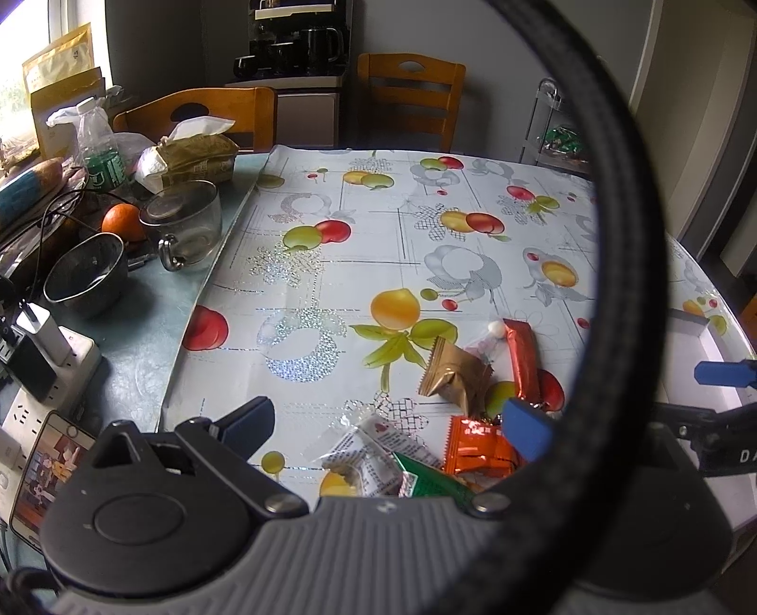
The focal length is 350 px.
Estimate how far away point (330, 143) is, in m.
1.115
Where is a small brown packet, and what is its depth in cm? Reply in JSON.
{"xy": [455, 374], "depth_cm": 28.6}
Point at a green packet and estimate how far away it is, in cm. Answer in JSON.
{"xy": [421, 481], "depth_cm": 18.4}
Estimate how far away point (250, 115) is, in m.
0.600
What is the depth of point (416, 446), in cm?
26.3
